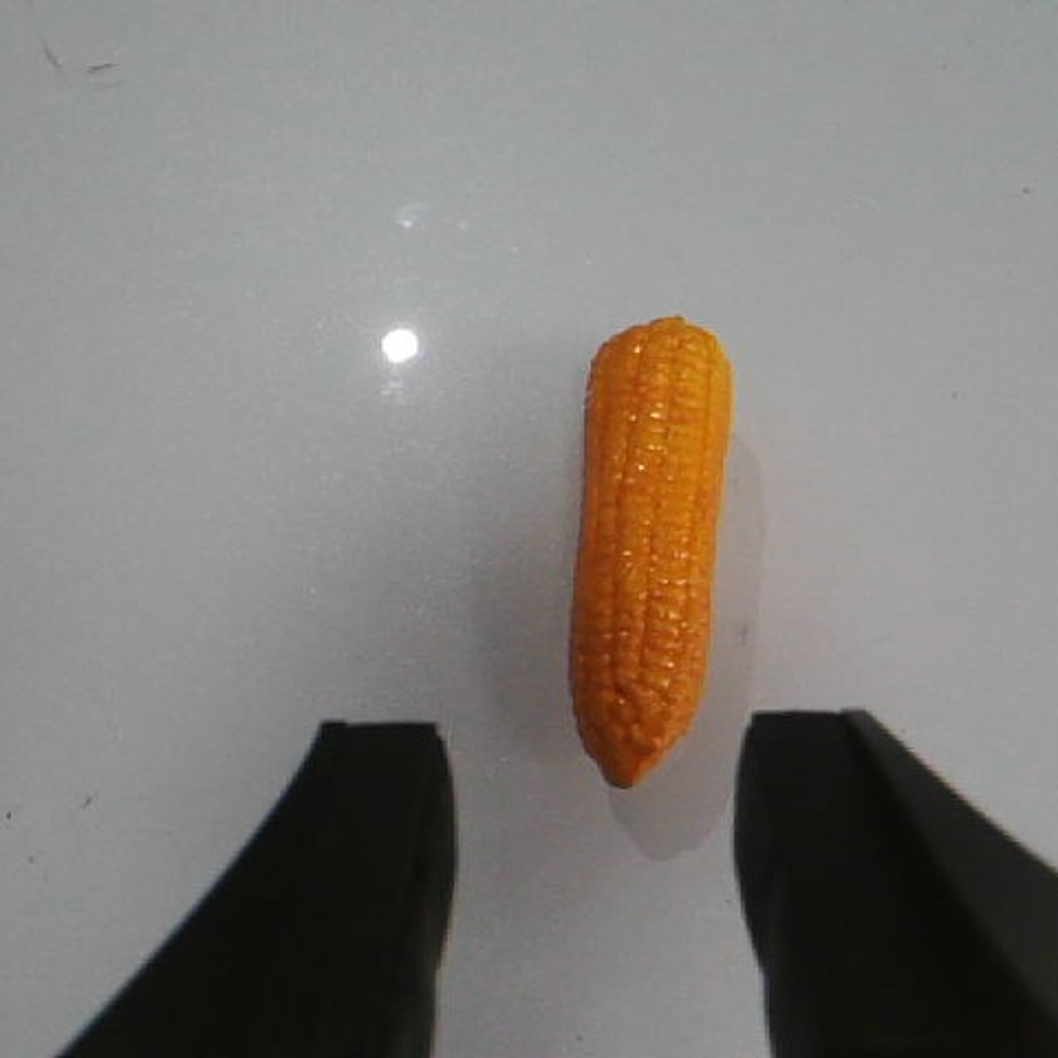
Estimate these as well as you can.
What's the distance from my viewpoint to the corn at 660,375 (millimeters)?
313
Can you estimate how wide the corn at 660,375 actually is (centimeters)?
3.8
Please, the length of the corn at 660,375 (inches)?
5.3
